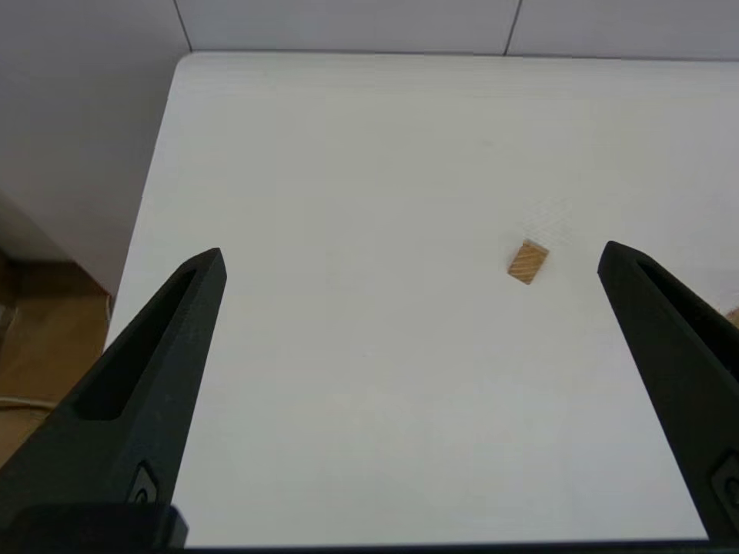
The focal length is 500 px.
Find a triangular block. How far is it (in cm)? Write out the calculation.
Location: (526, 261)
Edge pixels: (517, 279), (538, 244)
Span in pixels = √((538 - 517)² + (279 - 244)²) = 41 px
Real span ≈ 3.8 cm
Depth = focal length · real span / span in pixels = 500 · 3.8 / 41 = 46.3 cm
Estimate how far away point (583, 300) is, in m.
0.479
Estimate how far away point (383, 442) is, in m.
0.411
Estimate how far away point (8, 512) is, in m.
0.060
